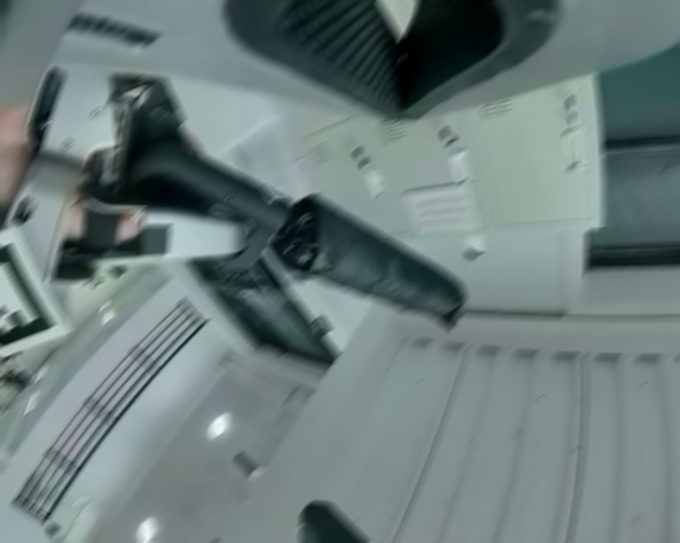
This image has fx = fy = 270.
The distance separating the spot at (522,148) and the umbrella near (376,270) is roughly 568 millimetres.
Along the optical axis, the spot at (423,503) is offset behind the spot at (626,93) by 438 millimetres.
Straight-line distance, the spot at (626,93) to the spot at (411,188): 1117 millimetres.
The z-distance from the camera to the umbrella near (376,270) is 251 millimetres.
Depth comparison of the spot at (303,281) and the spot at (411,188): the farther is the spot at (303,281).
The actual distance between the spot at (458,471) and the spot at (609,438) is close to 743 millimetres.
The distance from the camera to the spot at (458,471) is 1106 millimetres.
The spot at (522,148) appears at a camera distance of 527 millimetres.
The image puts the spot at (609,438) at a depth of 769 millimetres.
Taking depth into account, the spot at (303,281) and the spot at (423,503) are 1852 millimetres apart.
